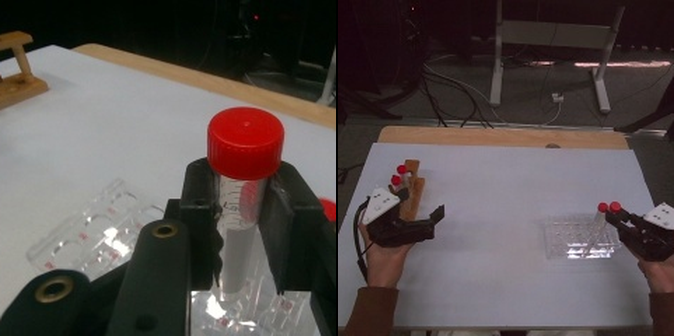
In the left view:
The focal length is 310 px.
Input: Compute the norm of the vector from the spot at pixel (x=228, y=221) to the spot at pixel (x=83, y=238). Report lengths in centimetres. A rough figure will do. Format: JSON
Output: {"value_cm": 13}
Input: For the spot at pixel (x=216, y=72) and the spot at pixel (x=249, y=220), how much farther from the camera is the first? Report lengths in centimetres. A rough figure will do. Format: JSON
Output: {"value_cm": 160}
Input: depth from camera for the spot at pixel (x=83, y=238)
Report lengths in centimetres. A rough figure will do. Format: JSON
Output: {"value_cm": 19}
Input: camera distance: the spot at pixel (x=129, y=109) less than the spot at pixel (x=112, y=42)? Format: JSON
Output: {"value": true}
Input: Now find how far the spot at pixel (x=129, y=109) is from the spot at pixel (x=112, y=42). Report lengths in centimetres. A rough figure will do. Format: JSON
Output: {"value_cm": 139}
Input: The spot at pixel (x=167, y=104) — depth? Report lengths in centimetres. A rough figure will do. Format: JSON
Output: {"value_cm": 46}
Input: Less than 6 cm between the lens and the spot at pixel (x=228, y=221)? Format: JSON
Output: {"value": false}
Input: Measure how far the spot at pixel (x=167, y=104) and the spot at pixel (x=249, y=220) are from each other. Report lengths in centimetres. A rough figure will do. Format: JSON
Output: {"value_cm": 39}
